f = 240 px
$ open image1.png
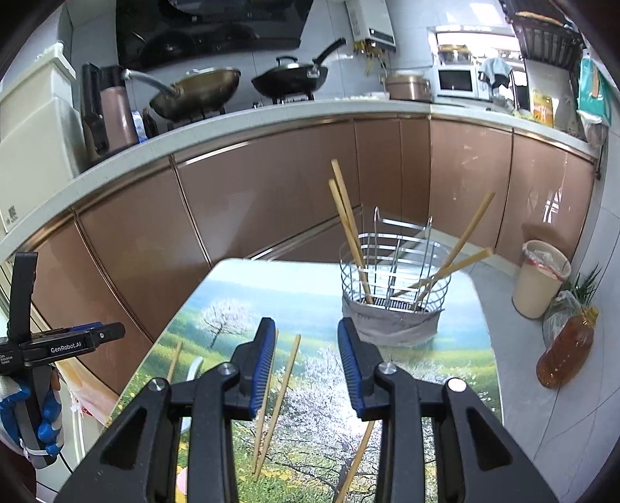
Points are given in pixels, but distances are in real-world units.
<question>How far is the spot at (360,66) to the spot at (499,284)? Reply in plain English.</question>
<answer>The distance is about 157.7 centimetres.</answer>
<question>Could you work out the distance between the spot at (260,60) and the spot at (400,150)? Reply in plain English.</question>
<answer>It's about 81.8 centimetres.</answer>
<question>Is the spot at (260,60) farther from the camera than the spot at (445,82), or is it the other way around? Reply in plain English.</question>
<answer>It's the spot at (445,82).</answer>
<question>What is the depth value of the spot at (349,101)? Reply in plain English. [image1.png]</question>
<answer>Somewhere near 61.2 centimetres.</answer>
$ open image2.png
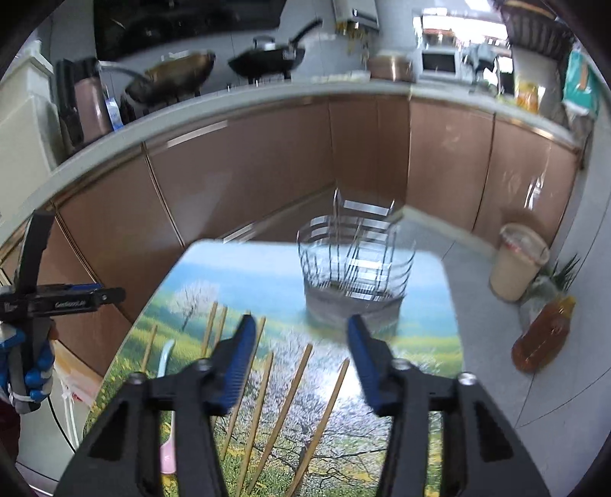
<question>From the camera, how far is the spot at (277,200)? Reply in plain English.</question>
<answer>It's roughly 69.4 centimetres from the lens.</answer>
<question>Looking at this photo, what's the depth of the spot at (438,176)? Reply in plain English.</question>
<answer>100.9 centimetres from the camera.</answer>
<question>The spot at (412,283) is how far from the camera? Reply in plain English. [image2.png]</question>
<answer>Looks like 38.6 centimetres.</answer>
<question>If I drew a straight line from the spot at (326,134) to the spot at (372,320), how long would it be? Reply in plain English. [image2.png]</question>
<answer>That's roughly 62.8 centimetres.</answer>
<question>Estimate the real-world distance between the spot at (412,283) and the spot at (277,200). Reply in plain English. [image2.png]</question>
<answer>Just about 46.4 centimetres.</answer>
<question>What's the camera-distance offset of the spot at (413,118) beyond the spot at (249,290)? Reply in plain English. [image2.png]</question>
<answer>The gap is 51.2 centimetres.</answer>
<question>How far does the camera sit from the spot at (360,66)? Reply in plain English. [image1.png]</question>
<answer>Around 117.2 centimetres.</answer>
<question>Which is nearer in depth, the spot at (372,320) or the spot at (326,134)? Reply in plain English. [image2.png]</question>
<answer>The spot at (372,320) is closer.</answer>
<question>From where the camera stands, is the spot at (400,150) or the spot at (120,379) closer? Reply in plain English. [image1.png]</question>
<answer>The spot at (120,379) is closest.</answer>
